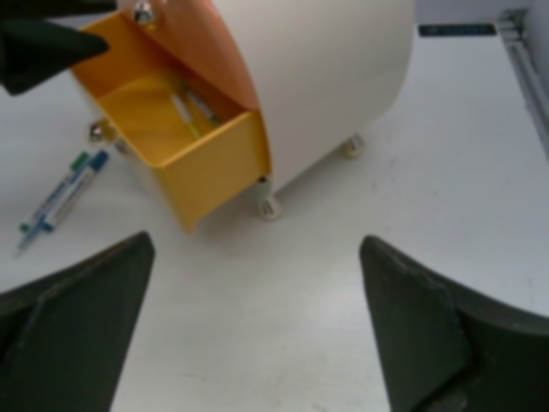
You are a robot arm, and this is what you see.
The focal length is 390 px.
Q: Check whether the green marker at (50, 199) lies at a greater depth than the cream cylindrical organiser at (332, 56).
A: Yes
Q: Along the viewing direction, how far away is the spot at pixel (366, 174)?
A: Approximately 44.3cm
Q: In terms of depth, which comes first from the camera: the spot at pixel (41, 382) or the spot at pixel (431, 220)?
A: The spot at pixel (41, 382)
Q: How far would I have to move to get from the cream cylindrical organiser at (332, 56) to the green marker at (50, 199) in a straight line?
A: Approximately 37.5cm
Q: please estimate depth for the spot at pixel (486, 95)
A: Approximately 49.6cm
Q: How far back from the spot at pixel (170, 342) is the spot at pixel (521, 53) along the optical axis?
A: Approximately 21.0cm
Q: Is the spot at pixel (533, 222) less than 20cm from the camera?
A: No
